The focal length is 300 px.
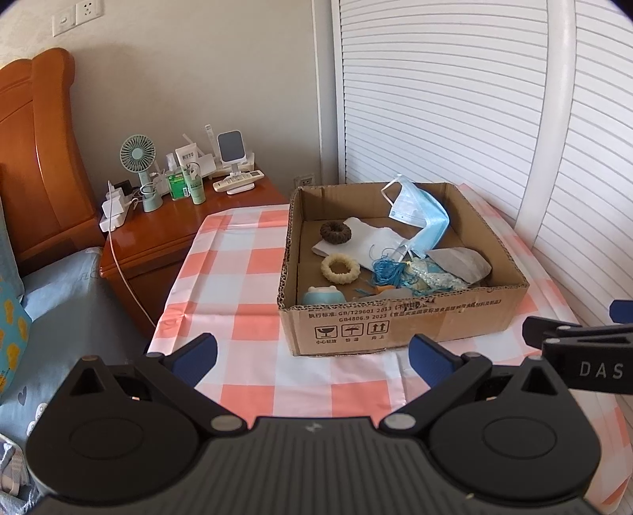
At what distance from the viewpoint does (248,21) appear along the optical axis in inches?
26.53

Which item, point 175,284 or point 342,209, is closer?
point 175,284

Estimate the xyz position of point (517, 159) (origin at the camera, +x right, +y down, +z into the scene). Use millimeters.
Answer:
(382, -200, 425)

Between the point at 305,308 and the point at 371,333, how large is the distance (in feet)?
0.23

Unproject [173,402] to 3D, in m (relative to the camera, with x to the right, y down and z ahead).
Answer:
(-0.036, 0.035, 0.065)

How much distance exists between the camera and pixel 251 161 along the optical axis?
0.82m

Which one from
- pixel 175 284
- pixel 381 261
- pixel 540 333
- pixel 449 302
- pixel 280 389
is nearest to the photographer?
pixel 540 333

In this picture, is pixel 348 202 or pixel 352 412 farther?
pixel 348 202

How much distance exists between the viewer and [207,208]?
682 mm

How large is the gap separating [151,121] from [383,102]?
2.316 feet

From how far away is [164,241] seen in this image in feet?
1.94

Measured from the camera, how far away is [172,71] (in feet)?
2.23

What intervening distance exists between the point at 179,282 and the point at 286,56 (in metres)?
0.83

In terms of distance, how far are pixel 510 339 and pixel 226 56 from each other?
39.32 inches

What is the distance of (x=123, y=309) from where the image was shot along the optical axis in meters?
0.62

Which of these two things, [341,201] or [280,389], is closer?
[280,389]

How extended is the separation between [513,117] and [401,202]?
0.956 ft

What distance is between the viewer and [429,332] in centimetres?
27.5

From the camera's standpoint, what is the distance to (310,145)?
1.03 meters

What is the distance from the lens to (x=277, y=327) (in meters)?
0.33

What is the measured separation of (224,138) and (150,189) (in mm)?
239

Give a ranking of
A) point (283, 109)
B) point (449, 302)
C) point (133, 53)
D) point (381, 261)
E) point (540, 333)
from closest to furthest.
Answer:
point (540, 333) → point (449, 302) → point (381, 261) → point (133, 53) → point (283, 109)

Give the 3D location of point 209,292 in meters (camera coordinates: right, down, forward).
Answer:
(-0.138, 0.034, 0.377)
